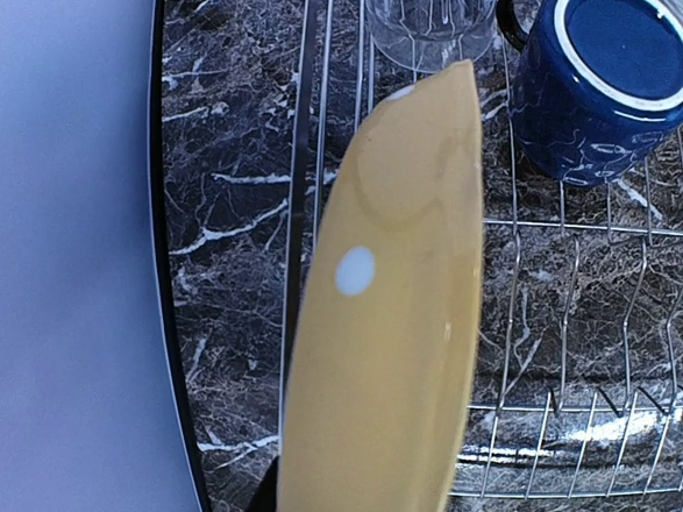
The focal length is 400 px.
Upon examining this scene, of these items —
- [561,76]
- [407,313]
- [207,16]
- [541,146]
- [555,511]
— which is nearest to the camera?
[407,313]

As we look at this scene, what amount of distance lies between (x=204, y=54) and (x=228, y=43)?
0.98 inches

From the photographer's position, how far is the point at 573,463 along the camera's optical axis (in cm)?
21.8

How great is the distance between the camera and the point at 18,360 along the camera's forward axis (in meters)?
0.199

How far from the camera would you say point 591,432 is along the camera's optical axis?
0.217 meters

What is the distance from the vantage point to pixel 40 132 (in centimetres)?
23.7

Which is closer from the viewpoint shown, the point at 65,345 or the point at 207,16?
the point at 65,345

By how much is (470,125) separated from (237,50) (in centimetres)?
29.4

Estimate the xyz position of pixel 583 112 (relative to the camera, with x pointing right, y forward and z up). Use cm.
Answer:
(10.2, 13.9, 6.0)

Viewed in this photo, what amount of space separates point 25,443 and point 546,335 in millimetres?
352

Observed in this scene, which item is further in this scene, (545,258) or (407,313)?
(545,258)

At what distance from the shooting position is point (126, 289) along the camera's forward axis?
1.033ft

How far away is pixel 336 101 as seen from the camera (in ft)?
0.892

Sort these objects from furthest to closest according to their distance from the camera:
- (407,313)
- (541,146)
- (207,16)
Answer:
(207,16) → (541,146) → (407,313)

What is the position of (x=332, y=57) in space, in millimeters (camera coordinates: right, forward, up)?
(-6, 274, 148)

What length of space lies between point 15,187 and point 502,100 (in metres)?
0.345

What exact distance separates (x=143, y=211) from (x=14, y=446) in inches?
9.54

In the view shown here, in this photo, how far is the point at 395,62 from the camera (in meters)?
0.242

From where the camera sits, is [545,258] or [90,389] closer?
[545,258]

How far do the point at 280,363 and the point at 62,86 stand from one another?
11.49 inches

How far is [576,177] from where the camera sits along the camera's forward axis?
0.196 meters

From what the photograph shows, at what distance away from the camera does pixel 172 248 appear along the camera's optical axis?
0.985 feet

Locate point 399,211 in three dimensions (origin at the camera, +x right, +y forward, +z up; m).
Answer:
(0.009, 0.062, 0.007)
